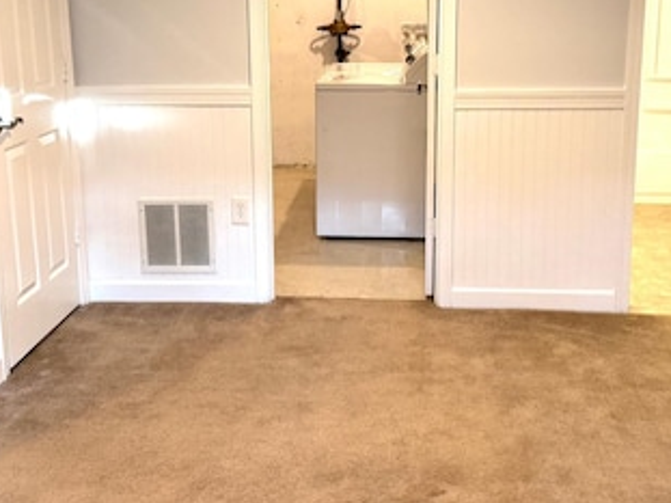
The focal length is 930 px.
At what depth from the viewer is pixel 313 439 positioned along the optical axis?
2873 millimetres

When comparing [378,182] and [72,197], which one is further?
[378,182]

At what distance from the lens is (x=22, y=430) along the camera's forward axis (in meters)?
2.94

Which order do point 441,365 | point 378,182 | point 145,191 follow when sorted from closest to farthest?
point 441,365 → point 145,191 → point 378,182

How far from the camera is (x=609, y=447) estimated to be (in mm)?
2796

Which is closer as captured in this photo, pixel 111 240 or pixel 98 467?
pixel 98 467

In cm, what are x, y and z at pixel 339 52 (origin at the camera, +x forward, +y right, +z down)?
(656, 3, -143)

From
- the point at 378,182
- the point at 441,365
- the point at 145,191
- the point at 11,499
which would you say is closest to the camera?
the point at 11,499

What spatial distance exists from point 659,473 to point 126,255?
2401 mm

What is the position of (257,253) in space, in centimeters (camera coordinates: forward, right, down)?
(403, -34, 1)

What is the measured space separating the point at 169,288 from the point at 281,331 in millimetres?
645

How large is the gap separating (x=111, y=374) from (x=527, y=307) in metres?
1.72

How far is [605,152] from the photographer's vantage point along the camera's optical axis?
146 inches

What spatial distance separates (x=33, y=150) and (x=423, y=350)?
1657 mm

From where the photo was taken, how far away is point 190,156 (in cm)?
393

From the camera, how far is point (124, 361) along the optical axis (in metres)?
3.47

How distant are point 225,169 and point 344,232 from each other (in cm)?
121

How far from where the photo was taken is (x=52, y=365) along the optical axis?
344cm

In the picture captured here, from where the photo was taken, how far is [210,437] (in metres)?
2.89

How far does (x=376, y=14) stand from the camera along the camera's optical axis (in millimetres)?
6514

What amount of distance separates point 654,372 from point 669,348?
0.25 meters

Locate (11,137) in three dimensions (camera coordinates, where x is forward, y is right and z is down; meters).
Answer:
(3.28, -1.15, -0.41)

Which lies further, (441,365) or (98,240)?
(98,240)
